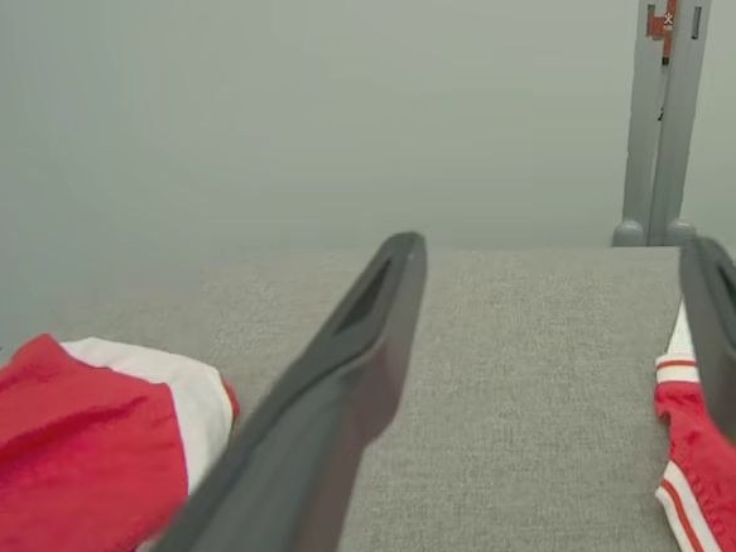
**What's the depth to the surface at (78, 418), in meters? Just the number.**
0.274

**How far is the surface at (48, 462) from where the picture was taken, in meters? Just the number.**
0.267

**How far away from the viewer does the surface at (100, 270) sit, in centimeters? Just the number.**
87.5

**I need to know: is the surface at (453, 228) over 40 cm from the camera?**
Yes

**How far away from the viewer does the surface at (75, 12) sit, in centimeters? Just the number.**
70.9

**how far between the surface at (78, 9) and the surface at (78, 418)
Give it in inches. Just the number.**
22.8

